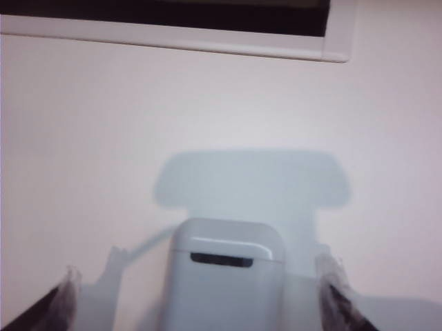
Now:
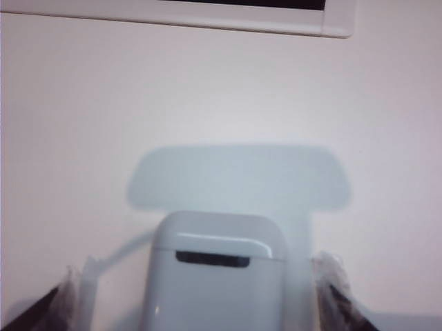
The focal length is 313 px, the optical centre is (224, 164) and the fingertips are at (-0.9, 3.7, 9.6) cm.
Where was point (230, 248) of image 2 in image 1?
[236, 251]
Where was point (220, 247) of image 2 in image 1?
[228, 250]
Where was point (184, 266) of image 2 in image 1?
[197, 266]
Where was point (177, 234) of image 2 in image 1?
[191, 238]
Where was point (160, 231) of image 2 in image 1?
[177, 235]
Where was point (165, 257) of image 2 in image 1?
[181, 258]
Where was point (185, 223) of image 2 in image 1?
[199, 229]
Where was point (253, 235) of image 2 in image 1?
[256, 240]
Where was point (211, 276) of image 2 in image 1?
[220, 275]
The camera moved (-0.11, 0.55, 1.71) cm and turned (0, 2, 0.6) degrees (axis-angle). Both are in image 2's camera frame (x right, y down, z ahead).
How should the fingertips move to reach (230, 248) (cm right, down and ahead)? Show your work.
Match in image 1: (236, 251)
Lens distortion: small
With the camera's turn undone = (236, 251) rotated by (0, -2, -0.6) degrees = (226, 251)
Parallax in x = 226 − 230 = -4 px, too small to triangulate
Depth ≈ 9.4 cm
Right of the camera = (x − centre x) × depth / focal length = (230 − 224) × 9.4 / 313 = 0.2 cm
Down from the camera = (y − centre y) × depth / focal length = (248 − 164) × 9.4 / 313 = 2.5 cm
Offset = (right, down, depth) − fingertips = (0.2, 2.5, 9.4) − (-0.9, 3.7, 9.6) = (1.1, -1.2, -0.2) cm
Is that point where the fingertips would close? maybe
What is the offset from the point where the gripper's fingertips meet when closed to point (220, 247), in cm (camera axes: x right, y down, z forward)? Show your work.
Match in image 1: (228, 250)
Lens distortion: small
With the camera's turn undone = (228, 250) rotated by (0, -2, -0.6) degrees = (218, 250)
Parallax in y = 250 − 247 = 3 px, too small to triangulate
Depth ≈ 9.4 cm
Right of the camera = (x − centre x) × depth / focal length = (220 − 224) × 9.4 / 313 = -0.1 cm
Down from the camera = (y − centre y) × depth / focal length = (247 − 164) × 9.4 / 313 = 2.5 cm
Offset = (right, down, depth) − fingertips = (-0.1, 2.5, 9.4) − (-0.9, 3.7, 9.6) = (0.8, -1.2, -0.2) cm
Is that point where the fingertips would close? maybe
